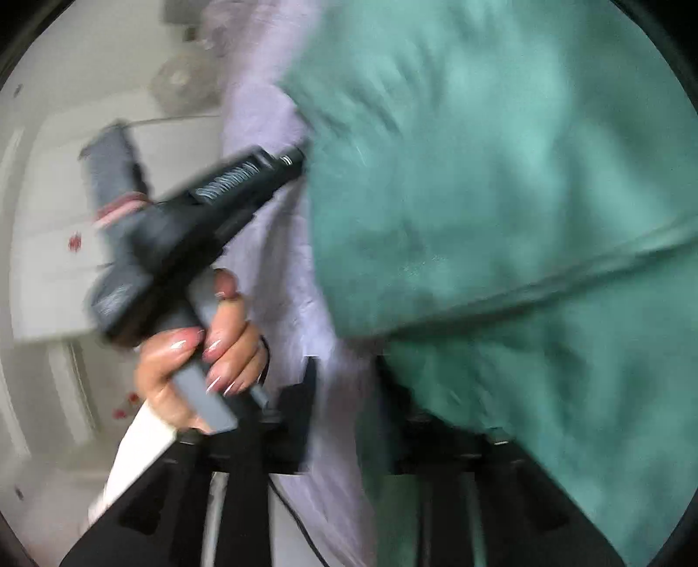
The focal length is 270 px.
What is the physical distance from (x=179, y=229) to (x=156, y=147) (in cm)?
187.4

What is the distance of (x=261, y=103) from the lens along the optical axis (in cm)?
24.8

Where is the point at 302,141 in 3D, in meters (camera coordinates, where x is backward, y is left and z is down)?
(-0.187, 0.030, -0.124)

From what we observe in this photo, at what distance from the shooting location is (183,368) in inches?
5.53

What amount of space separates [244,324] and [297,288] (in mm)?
59

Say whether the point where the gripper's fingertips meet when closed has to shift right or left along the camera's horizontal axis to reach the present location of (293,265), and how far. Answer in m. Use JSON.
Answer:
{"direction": "left", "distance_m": 0.039}

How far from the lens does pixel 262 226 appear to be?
26.7 cm

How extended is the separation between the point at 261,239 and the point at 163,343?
165 millimetres

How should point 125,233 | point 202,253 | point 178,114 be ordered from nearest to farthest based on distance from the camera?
point 125,233 < point 202,253 < point 178,114

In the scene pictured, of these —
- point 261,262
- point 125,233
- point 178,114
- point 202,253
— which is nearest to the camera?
point 125,233

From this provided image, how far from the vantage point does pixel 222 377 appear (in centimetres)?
15.1

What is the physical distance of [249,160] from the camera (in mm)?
159

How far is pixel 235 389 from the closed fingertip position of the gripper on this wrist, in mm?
76

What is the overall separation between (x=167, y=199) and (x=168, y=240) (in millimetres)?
25

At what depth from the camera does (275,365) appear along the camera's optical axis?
268 millimetres

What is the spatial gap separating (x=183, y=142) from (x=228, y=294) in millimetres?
1873

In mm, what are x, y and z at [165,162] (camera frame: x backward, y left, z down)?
(-1320, 1143, -884)

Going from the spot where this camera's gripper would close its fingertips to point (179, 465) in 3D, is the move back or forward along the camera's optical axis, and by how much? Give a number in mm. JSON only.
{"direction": "back", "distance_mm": 73}

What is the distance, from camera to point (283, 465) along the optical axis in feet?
0.244

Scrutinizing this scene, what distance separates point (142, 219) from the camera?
0.371 ft

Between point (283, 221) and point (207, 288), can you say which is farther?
point (283, 221)

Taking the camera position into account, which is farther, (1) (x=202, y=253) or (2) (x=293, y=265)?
(2) (x=293, y=265)

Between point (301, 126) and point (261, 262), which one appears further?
point (261, 262)

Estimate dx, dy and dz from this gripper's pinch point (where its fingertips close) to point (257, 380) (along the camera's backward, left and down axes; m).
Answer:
(-0.039, 0.057, 0.019)

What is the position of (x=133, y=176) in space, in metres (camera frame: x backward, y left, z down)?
(-0.114, 0.125, -0.073)

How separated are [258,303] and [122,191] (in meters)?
0.204

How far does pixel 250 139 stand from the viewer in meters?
0.280
